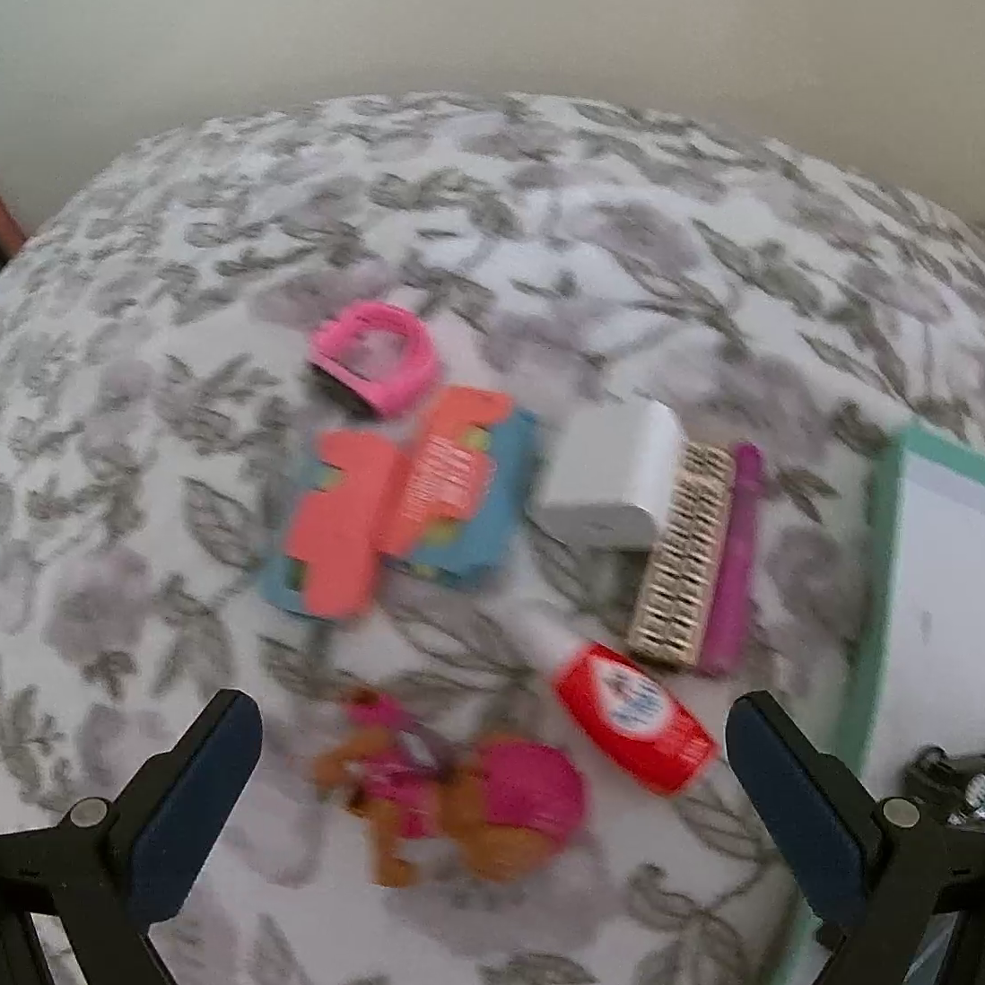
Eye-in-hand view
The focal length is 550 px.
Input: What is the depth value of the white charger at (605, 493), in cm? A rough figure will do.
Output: 16 centimeters
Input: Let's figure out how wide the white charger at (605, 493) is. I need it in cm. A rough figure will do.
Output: 4 centimeters
